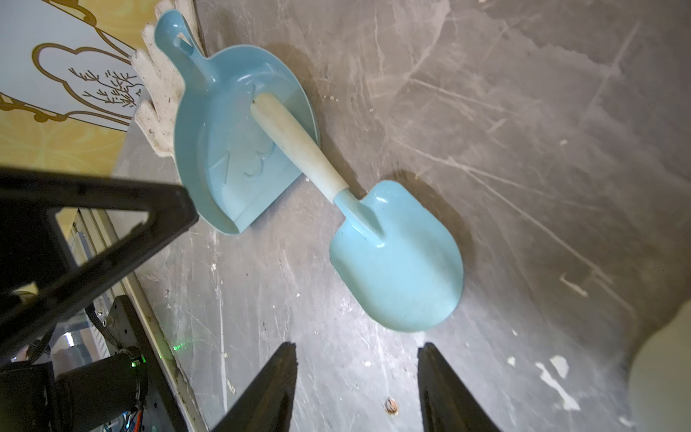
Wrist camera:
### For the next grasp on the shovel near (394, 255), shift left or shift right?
right

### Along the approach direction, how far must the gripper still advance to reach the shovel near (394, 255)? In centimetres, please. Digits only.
7.5

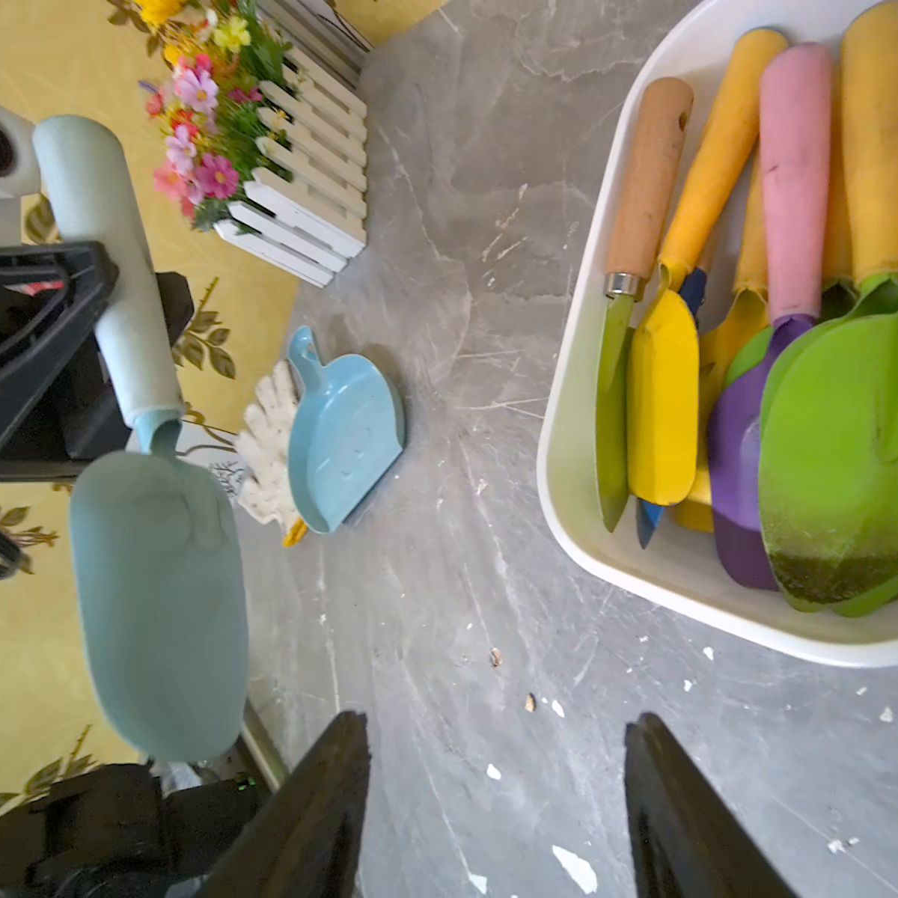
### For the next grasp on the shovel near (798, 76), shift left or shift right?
right

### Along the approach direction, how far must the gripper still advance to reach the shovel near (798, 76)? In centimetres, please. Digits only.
17.5

